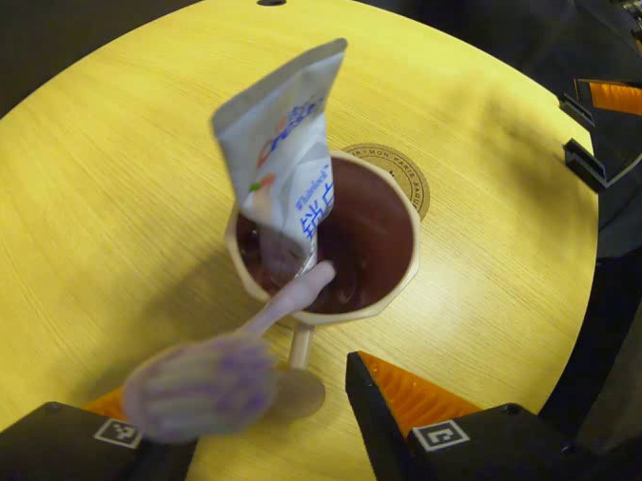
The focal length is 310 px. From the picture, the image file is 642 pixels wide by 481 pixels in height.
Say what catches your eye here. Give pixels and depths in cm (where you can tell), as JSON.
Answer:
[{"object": "cup", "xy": [323, 241]}, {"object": "toothpaste", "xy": [282, 153]}, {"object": "desk", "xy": [58, 209], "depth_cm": 19.5}, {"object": "coaster", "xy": [405, 171], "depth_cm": 24.9}, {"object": "toothbrush", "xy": [235, 356]}]

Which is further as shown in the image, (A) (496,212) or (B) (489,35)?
(B) (489,35)

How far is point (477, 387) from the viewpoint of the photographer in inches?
7.29

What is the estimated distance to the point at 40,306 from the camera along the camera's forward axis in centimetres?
16.3

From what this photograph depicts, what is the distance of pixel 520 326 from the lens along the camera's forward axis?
211 millimetres

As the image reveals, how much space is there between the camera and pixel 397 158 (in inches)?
9.96

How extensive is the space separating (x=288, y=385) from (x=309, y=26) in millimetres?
476

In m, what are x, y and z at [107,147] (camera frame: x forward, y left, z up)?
(0.223, 0.201, 0.099)

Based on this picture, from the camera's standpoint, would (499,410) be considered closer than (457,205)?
Yes

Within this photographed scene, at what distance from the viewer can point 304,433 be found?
6.49 inches

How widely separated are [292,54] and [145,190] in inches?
9.75

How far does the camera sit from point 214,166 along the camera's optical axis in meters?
0.230

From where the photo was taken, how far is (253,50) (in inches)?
11.54

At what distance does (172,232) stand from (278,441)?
187mm

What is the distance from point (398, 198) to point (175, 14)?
20.32 inches

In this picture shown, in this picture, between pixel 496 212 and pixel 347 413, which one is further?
pixel 496 212

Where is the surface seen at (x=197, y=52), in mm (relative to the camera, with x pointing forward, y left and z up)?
(285, 145, 264)

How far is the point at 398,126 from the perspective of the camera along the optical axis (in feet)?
0.882
